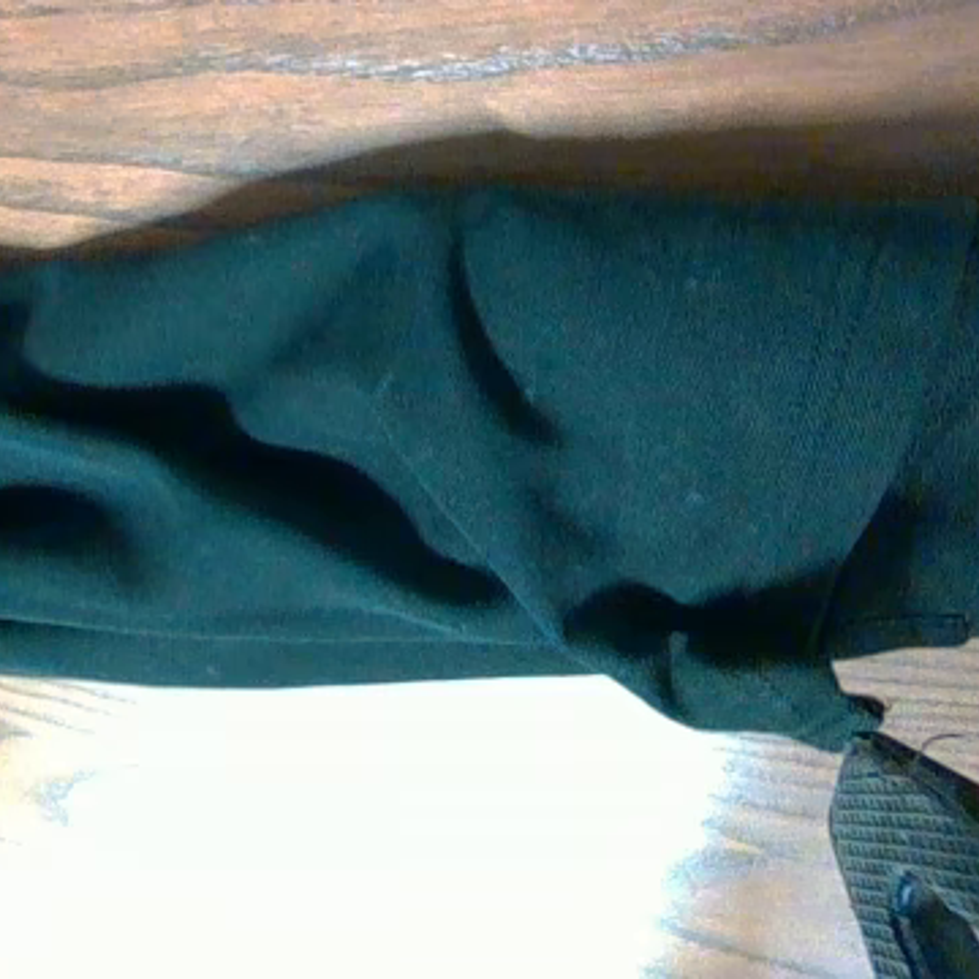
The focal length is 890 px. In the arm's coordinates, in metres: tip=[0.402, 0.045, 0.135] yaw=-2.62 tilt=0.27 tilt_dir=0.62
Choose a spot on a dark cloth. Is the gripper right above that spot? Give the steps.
Dark cloth: pixel (493, 433)
Spot straight below the gripper: (532, 424)
Error right in the picture ~ -0.008 m
Error up in the picture ~ -0.001 m
Picture right, in the arm's axes = (cos(yaw), sin(yaw)) = (cos(-2.62), sin(-2.62)) = (-0.867, -0.498)
Picture up, in the arm's axes = (-sin(yaw), cos(yaw)) = (0.498, -0.867)
Move = error right * picture right + error up * picture up = -0.008 * (-0.867, -0.498) + (-0.001) * (0.498, -0.867) = (0.006, 0.005) m
Goal = tip + move = (0.402, 0.045) + (0.006, 0.005) = (0.408, 0.050) m
Length of the move = sqrt(0.006**2 + 0.005**2) = 0.008 m
Lined up (within 0.02 m)? 0.008 < 0.02, so yes
